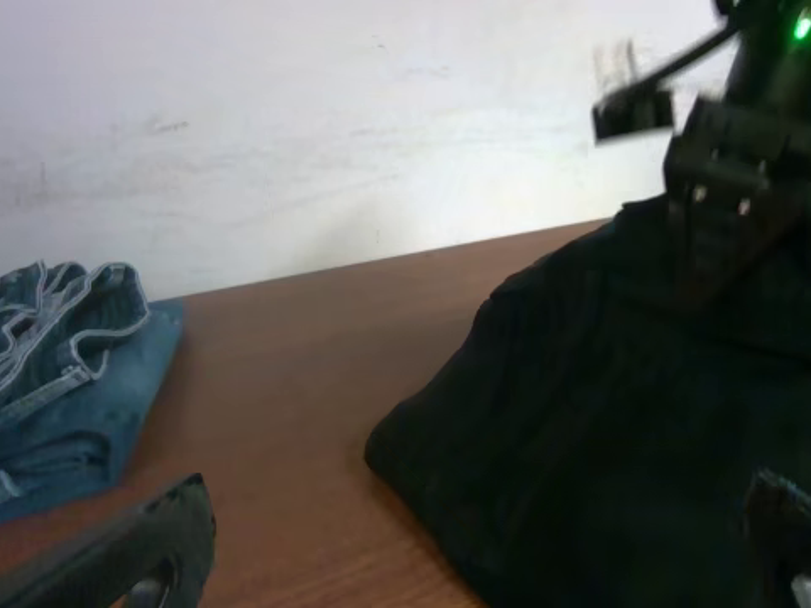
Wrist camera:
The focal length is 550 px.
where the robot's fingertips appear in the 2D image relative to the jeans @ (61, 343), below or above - Below
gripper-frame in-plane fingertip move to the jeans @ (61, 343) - Left: 269 mm / down: 103 mm
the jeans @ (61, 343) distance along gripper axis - 230 mm
